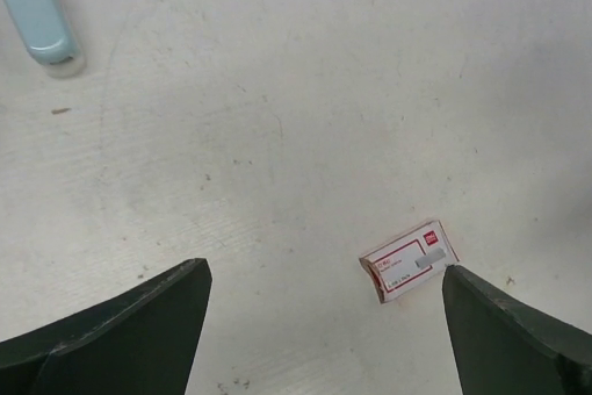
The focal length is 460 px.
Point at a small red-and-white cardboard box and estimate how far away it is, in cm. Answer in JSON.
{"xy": [420, 253], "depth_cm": 35.7}
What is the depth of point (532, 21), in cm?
42.6
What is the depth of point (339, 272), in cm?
35.2
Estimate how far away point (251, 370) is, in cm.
32.9
